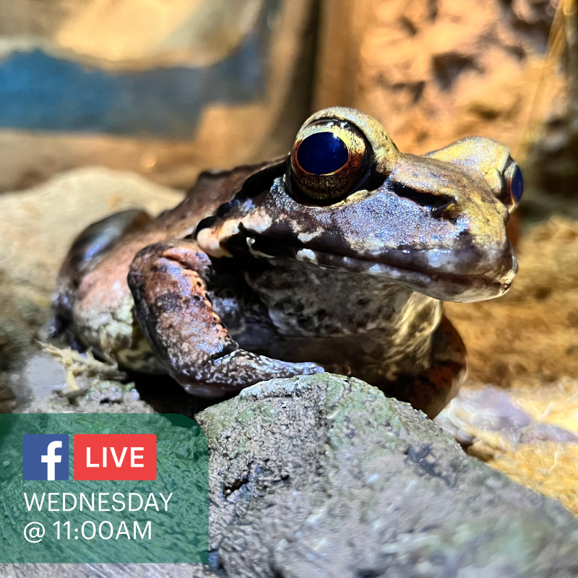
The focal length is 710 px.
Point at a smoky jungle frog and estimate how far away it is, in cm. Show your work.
Pixel: (305, 266)
Edges: (59, 313), (503, 227)
Span in the image = √((503 - 59)² + (313 - 227)²) = 452 px
Actual span ≈ 9.0 cm
Depth = focal length × actual span / span in the image = 710 × 9.0 / 452 = 14.1 cm
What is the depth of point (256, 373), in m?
0.130
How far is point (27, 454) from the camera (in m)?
0.129
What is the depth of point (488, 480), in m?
0.104
